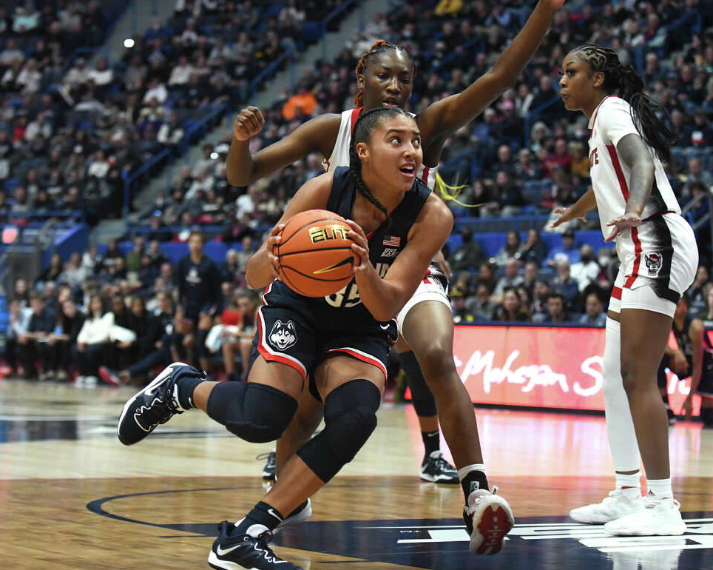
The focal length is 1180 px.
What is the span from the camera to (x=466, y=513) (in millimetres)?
4284

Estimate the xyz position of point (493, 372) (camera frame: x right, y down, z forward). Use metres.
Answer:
(1.49, 0.95, 12.80)

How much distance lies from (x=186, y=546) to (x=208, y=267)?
10.4 metres

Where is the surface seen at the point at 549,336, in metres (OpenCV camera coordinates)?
(2.04, 0.54, 12.41)

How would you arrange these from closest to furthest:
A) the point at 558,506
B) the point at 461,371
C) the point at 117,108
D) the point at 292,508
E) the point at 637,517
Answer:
the point at 292,508 → the point at 637,517 → the point at 558,506 → the point at 461,371 → the point at 117,108

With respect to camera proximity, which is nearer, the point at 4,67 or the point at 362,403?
the point at 362,403

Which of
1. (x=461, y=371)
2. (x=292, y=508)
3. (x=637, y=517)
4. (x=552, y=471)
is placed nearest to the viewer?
(x=292, y=508)

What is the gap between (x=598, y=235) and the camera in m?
15.2

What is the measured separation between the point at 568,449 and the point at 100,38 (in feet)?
74.1

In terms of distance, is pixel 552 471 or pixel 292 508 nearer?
pixel 292 508

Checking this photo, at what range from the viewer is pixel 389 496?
5.75 meters

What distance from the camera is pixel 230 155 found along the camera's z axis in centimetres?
499

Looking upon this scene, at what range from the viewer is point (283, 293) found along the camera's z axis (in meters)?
4.36

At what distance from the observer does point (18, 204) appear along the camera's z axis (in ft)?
75.8

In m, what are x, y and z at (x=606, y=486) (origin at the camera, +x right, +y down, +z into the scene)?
(1.34, 1.08, 6.31)

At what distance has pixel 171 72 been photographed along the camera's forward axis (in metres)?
26.0

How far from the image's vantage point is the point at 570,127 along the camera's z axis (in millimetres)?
18473

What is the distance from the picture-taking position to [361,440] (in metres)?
3.94

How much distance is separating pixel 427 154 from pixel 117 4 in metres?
25.7

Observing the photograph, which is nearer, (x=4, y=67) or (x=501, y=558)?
(x=501, y=558)

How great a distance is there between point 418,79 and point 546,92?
10.4ft

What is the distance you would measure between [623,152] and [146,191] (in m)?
19.4

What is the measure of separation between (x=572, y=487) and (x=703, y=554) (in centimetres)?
208
